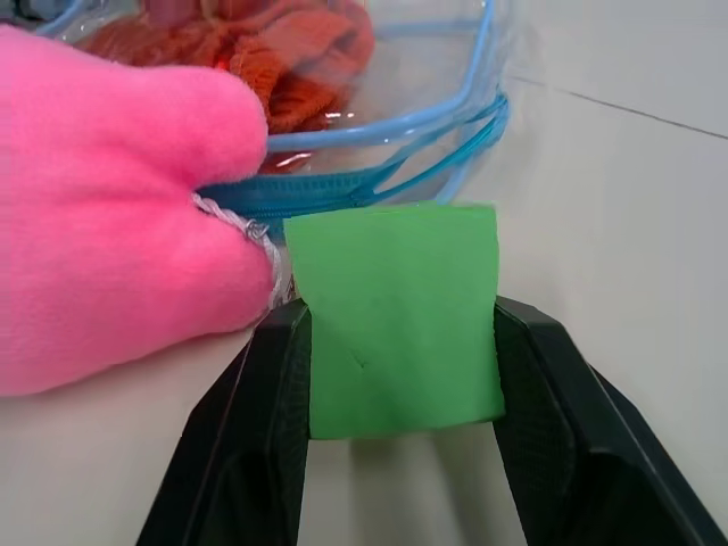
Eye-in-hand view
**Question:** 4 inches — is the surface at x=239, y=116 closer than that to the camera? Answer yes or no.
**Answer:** No.

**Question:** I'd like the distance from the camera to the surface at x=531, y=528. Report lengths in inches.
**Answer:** 2.8 inches.

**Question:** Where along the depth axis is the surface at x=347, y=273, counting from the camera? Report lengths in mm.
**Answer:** 93 millimetres.

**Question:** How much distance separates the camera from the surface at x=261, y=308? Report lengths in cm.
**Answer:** 13.3 centimetres.

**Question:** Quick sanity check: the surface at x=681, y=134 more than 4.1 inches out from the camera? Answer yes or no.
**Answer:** Yes.

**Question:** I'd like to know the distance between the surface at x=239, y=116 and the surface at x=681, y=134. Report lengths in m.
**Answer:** 0.184 metres.

